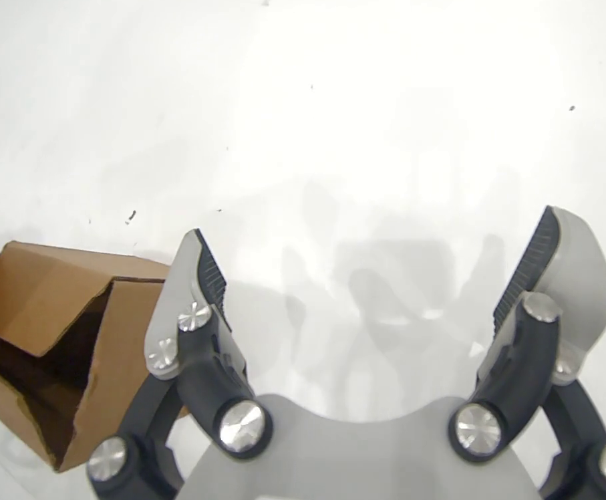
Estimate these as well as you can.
- How far is the point at 276,164 from me, looking through this camera?
- I'd estimate 22.2 centimetres.
- Is the point at 522,161 or is the point at 305,111 the farther one from the camera?
- The point at 305,111.
- I need the actual distance from the point at 445,113 to the point at 514,180, not the on-screen one.
- Somewhere around 5.9 centimetres.
- Based on this photo, what's the distance between the point at 522,161 and the point at 563,202?
- Looks like 3.2 centimetres.
- Is the point at 286,138 nearer the camera than the point at 514,180, or is it the reverse?
- I'd say the point at 514,180.
- How much distance separates the camera from the point at 445,113?
- Its depth is about 18.4 centimetres.
- How far does the camera sit from the point at 563,202?
- 15.1 centimetres from the camera.
